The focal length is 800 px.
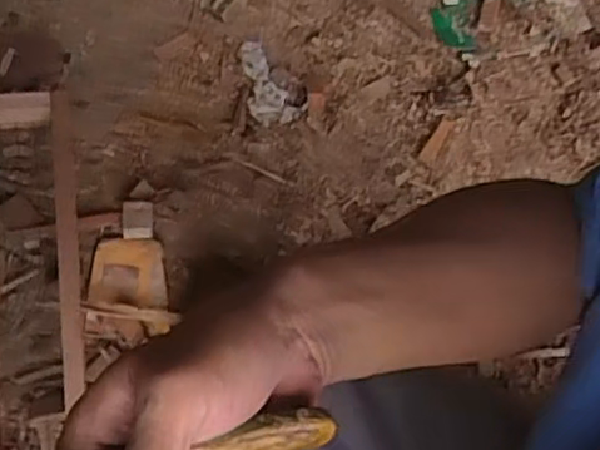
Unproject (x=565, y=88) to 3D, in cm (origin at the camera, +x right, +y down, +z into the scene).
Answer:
(26.1, -13.6, 84.6)

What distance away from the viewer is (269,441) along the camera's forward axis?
0.907ft

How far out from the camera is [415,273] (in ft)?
1.187

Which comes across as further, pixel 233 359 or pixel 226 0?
pixel 226 0

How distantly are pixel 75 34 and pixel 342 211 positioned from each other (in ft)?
1.110

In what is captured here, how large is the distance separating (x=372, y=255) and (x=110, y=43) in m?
0.571

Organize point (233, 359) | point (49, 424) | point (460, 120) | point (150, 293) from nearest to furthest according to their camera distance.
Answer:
1. point (233, 359)
2. point (49, 424)
3. point (150, 293)
4. point (460, 120)

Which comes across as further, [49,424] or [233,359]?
[49,424]

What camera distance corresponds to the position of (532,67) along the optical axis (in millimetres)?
853

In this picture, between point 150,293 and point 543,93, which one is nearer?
point 150,293

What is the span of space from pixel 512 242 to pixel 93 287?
449mm

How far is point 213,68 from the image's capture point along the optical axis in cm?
82.4

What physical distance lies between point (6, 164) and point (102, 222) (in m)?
0.117

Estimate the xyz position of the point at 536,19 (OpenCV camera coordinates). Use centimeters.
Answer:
(24.0, -21.1, 87.1)

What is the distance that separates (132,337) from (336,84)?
33.0 cm

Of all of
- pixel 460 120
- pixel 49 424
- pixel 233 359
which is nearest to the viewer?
pixel 233 359

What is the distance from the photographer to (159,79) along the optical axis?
81.8 cm

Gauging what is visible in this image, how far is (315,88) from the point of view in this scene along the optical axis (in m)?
0.826

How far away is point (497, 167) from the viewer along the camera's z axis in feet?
2.729

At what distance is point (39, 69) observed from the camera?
2.653 feet

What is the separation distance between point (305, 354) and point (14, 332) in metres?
0.501

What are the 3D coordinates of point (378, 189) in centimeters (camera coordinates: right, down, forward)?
(7.6, -3.4, 80.8)

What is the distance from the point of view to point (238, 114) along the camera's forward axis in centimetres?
80.5
